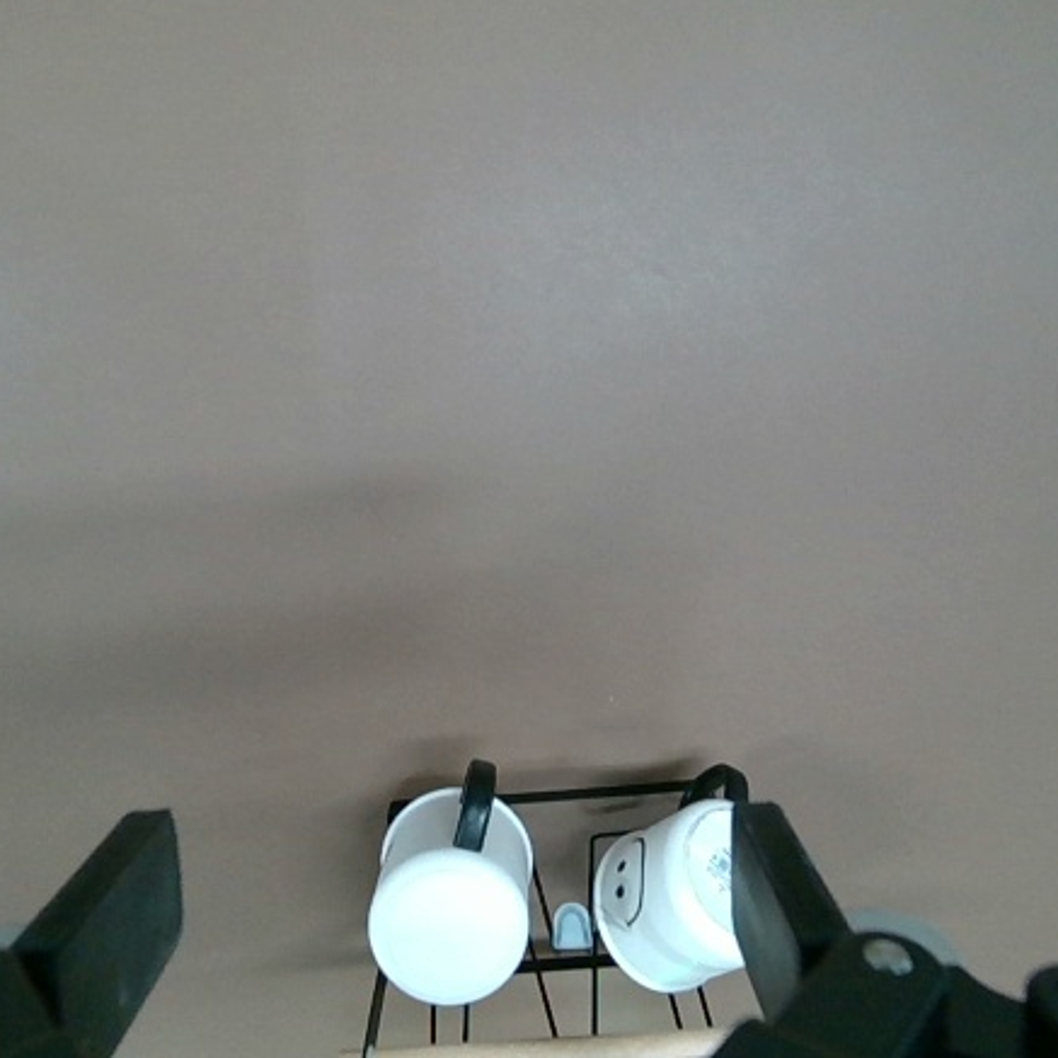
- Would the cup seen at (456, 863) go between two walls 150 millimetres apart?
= yes
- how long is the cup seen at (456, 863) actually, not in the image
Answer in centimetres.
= 11.5
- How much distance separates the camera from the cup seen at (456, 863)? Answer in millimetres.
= 495
